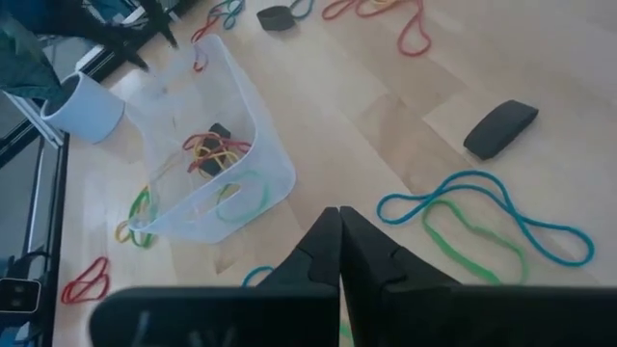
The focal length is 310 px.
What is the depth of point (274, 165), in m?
0.265
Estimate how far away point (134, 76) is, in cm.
57.6
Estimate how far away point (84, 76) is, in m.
0.491
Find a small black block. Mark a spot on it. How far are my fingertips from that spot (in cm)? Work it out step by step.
Where the fingertips would meet: at (337, 225), depth ≈ 10.9 cm
Small black block: at (499, 129), depth ≈ 22.3 cm
Forward = object depth - fingertip depth = 22.3 - 10.9 = 11.4 cm
Right of the fingertips ≈ 12.8 cm
Down from the fingertips ≈ -4.9 cm
Total distance = √(forward² + right² + down²) = √(11.4² + 12.8² + (-4.9)²) = 17.8 cm
